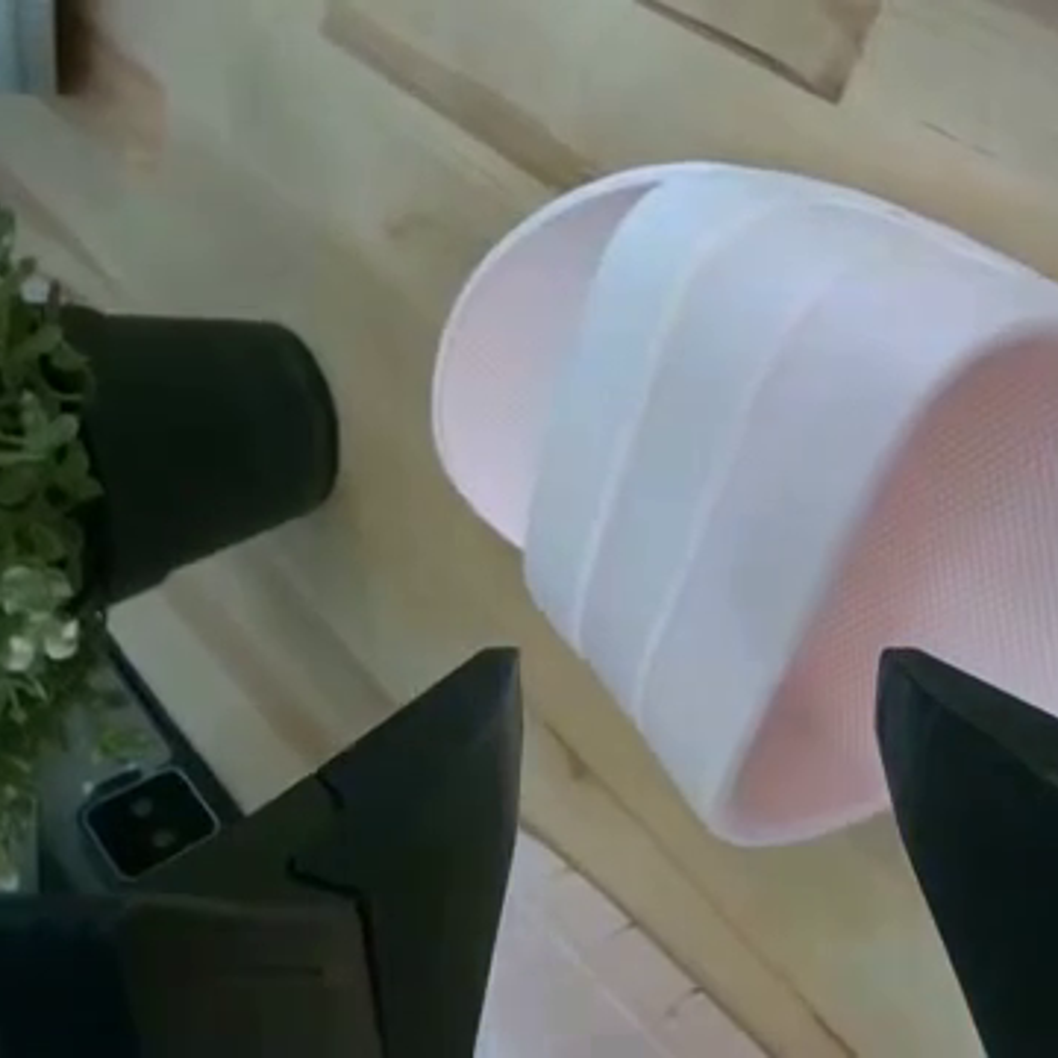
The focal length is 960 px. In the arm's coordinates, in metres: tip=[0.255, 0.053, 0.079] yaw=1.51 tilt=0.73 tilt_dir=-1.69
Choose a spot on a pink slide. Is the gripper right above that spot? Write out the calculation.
Pink slide: at (824, 445)
Where the gripper would land: (994, 526)
Gap right in the picture: about -0.006 m
Gap up in the picture: about 0.022 m
Picture right, in the arm's axes = (cos(yaw), sin(yaw)) = (cos(1.51), sin(1.51)) = (0.061, 0.998)
Picture up, in the arm's axes = (-sin(yaw), cos(yaw)) = (-0.998, 0.061)
Move = gap right * picture right + gap up * picture up = -0.006 * (0.061, 0.998) + 0.022 * (-0.998, 0.061) = (-0.022, -0.005) m
Goal = tip + move = (0.255, 0.053) + (-0.022, -0.005) = (0.233, 0.048) m
Distance to move = sqrt((-0.022)^2 + (-0.005)^2) = 0.023 m
Lined up (within 0.02 m)? 0.023 >= 0.02, so no
